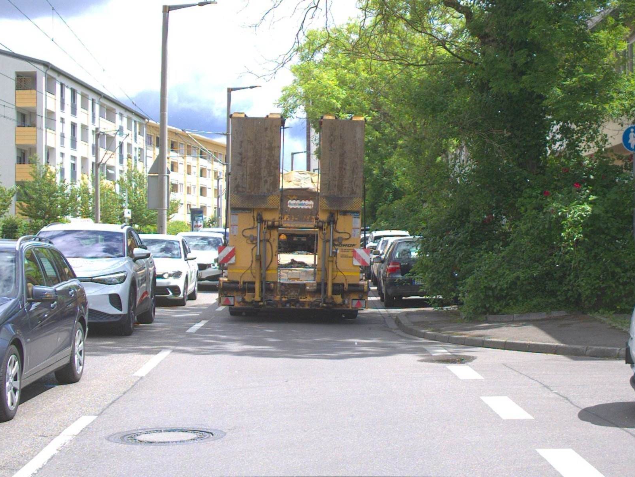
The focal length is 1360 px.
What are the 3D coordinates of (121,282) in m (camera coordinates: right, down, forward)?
(-2.76, 0.62, 19.15)

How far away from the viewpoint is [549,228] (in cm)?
2131

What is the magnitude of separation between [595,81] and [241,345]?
21.7 feet

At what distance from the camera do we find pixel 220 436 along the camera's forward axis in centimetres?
1050

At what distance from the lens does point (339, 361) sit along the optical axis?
55.0ft

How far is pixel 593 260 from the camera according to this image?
20.4 meters

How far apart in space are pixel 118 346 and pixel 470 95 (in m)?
8.03

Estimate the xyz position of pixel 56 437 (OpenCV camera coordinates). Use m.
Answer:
(-1.98, 1.50, 10.33)

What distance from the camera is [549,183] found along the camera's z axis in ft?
73.1

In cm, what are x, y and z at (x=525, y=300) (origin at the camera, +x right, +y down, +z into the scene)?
(325, 96, 2125)

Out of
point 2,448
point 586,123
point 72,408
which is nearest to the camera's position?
point 2,448

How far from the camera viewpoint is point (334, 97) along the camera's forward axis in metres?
47.6

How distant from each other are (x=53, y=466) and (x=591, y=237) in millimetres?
12484

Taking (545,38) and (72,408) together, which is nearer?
(72,408)

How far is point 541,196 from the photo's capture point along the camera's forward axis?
2208 cm

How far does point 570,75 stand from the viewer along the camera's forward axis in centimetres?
2224

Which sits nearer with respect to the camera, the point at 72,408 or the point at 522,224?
the point at 72,408

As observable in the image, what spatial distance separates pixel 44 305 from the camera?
38.3 ft

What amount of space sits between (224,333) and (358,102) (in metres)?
28.6

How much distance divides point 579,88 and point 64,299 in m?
12.6

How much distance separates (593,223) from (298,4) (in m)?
8.91

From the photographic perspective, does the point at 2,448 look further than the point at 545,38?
No

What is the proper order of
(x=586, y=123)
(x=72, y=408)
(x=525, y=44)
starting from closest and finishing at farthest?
(x=72, y=408) < (x=586, y=123) < (x=525, y=44)
